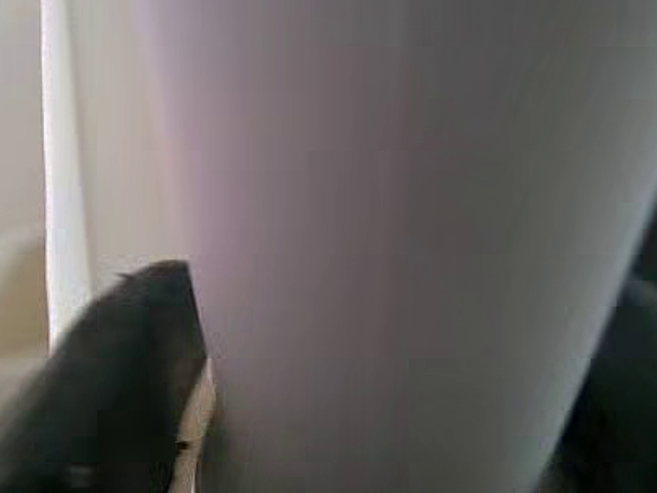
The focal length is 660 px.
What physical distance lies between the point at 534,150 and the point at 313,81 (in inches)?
0.75

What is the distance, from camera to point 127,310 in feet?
0.232

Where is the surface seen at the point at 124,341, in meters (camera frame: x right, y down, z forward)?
(-0.021, 0.010, 0.066)

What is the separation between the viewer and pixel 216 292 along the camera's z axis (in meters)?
0.061

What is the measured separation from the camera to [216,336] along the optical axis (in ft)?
0.212

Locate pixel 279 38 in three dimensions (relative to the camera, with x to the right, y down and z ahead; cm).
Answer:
(-0.4, -1.7, 5.2)

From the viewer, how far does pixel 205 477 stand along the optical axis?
74 millimetres

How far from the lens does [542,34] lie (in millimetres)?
49

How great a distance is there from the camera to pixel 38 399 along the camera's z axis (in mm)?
60

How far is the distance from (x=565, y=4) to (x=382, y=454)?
0.130 feet

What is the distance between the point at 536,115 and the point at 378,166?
0.013 m

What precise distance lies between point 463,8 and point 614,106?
1.6 cm

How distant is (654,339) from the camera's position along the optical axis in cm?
6.3

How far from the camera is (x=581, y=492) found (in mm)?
68

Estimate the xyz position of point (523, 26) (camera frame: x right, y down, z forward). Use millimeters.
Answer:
(15, -16, 49)

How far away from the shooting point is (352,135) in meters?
0.054
